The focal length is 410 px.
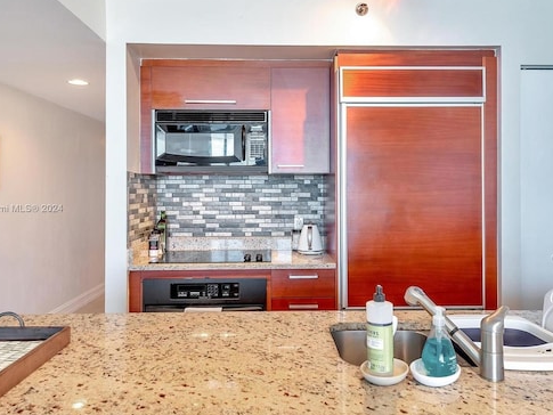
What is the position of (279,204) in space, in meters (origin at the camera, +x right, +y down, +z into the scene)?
(0.03, -0.02, 3.09)

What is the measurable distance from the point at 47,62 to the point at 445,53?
2600mm

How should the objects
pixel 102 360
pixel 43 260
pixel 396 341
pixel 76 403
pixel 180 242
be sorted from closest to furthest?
pixel 76 403 → pixel 102 360 → pixel 396 341 → pixel 180 242 → pixel 43 260

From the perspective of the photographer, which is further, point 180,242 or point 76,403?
point 180,242

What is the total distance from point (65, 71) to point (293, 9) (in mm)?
1739

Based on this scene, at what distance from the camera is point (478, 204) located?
2487 mm

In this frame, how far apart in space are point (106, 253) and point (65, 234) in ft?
7.60

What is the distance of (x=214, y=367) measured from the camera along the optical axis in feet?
3.39

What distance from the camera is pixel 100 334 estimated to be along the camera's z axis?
4.20 feet

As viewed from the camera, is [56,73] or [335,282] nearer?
[335,282]

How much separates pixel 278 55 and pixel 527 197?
1770 mm

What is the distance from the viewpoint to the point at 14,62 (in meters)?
2.84

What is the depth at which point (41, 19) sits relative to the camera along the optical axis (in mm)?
2119

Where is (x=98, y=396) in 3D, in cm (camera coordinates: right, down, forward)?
(-38, 40, 89)

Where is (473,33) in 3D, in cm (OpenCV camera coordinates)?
(118, -104, 246)

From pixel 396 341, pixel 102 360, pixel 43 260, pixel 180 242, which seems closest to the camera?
pixel 102 360

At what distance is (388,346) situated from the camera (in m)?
0.94

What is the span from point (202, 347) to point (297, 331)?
1.01 ft

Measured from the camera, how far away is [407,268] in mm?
2473

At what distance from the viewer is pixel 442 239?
248 centimetres

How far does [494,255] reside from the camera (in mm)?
2496

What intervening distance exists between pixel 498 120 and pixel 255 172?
61.3 inches
